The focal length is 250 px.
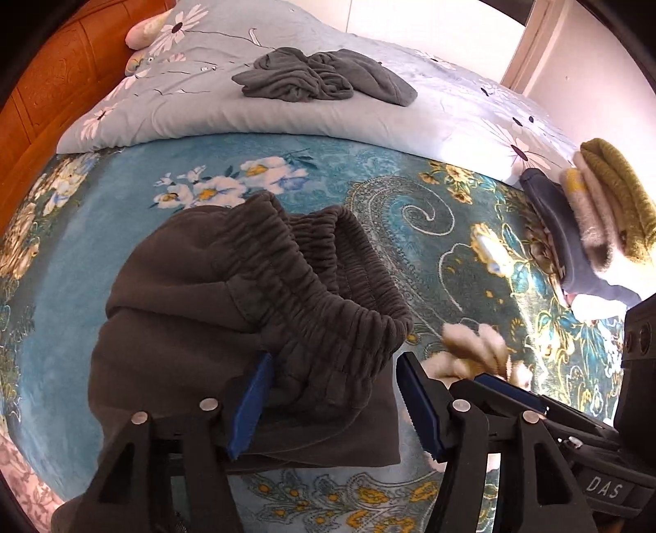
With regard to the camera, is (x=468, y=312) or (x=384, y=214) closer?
(x=468, y=312)

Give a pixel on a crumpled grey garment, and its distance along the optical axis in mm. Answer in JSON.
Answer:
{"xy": [320, 76], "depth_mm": 334}

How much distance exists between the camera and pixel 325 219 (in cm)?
14.2

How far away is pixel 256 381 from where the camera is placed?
9.1 centimetres

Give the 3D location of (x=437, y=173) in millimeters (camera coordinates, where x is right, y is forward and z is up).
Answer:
(175, 358, 189)

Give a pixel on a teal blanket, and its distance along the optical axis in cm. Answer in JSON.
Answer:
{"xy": [471, 246], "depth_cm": 30.1}

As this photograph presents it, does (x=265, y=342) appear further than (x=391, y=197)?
No

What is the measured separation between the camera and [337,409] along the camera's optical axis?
4.57 inches

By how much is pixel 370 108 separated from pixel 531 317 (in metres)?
0.411

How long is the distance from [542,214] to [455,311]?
0.831ft

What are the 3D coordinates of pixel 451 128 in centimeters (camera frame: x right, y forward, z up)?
(21.3, 34.6, 28.4)

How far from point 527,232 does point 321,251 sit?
399mm

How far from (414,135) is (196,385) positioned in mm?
426

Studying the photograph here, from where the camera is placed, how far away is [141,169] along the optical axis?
0.313 m

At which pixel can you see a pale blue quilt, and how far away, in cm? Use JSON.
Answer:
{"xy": [287, 115], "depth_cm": 33.1}

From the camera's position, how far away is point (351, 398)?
4.55 inches

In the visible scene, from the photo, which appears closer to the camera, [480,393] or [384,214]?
[480,393]

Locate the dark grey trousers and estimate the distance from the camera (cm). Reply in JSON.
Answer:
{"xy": [254, 328], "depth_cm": 12.2}

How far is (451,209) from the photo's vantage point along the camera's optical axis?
326 mm

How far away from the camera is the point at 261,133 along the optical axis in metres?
0.364

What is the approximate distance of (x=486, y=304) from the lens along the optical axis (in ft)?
0.869
